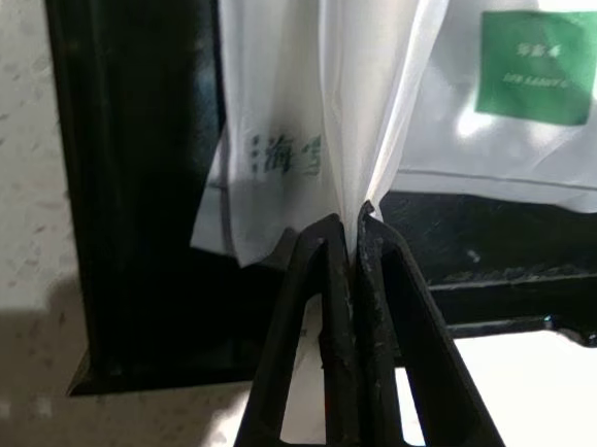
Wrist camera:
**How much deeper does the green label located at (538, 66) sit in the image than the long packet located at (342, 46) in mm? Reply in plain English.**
by 28 mm

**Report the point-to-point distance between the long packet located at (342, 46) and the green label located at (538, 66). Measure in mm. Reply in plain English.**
59 mm

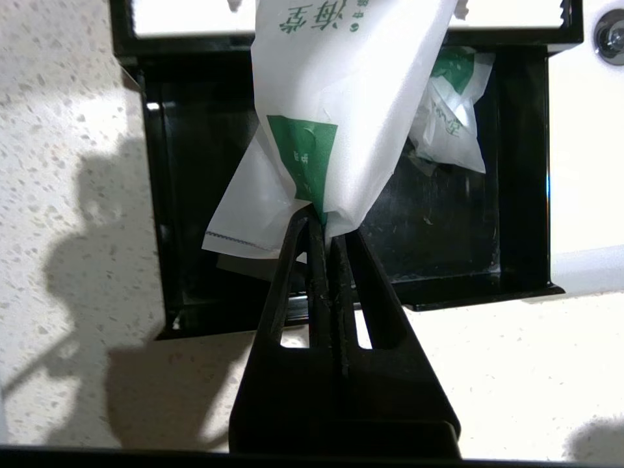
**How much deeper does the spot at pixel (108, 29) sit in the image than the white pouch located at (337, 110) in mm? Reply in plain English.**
by 116 mm

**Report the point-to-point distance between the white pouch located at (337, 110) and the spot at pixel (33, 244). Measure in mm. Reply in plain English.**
203 mm

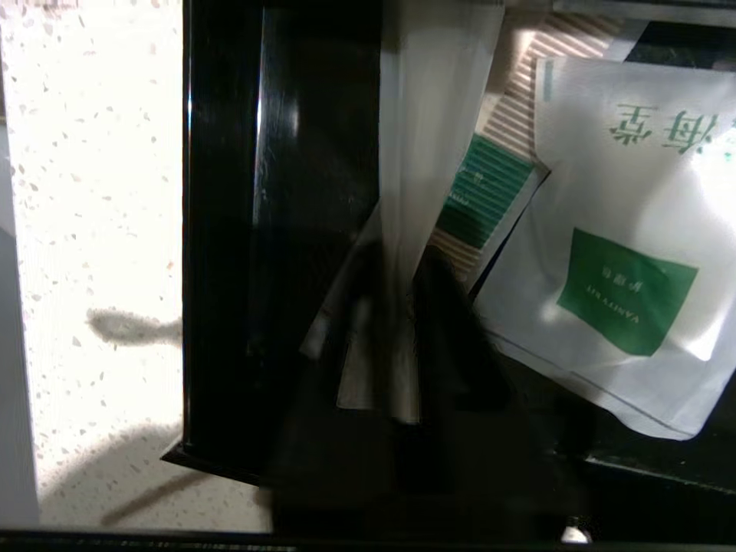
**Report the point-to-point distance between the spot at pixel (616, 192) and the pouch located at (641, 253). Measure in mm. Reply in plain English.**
16 mm

